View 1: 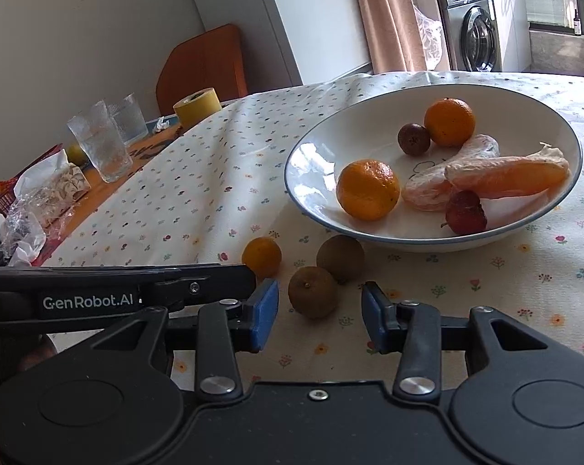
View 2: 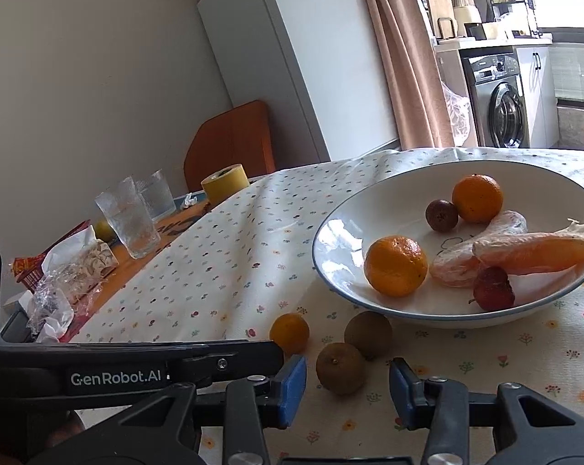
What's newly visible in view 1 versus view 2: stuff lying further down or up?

Down.

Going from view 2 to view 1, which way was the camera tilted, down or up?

Down.

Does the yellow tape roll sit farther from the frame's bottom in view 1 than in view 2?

Yes.

